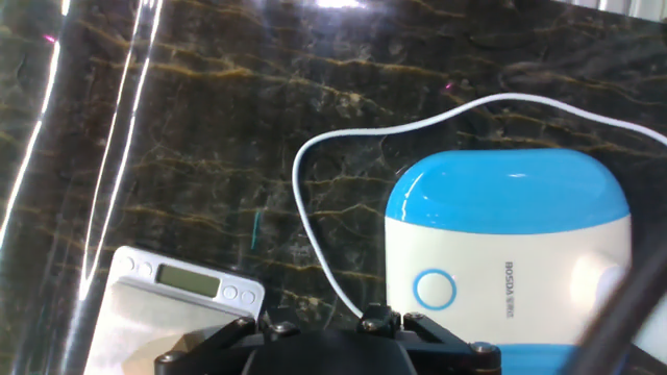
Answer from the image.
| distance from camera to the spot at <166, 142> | 32.4 cm |
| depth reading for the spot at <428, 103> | 32.2 cm |
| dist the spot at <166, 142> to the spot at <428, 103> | 18.2 cm |
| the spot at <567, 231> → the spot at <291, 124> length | 19.0 cm |
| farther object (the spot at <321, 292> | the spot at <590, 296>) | the spot at <321, 292> |
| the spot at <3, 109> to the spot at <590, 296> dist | 39.7 cm |
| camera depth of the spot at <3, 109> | 32.4 cm |
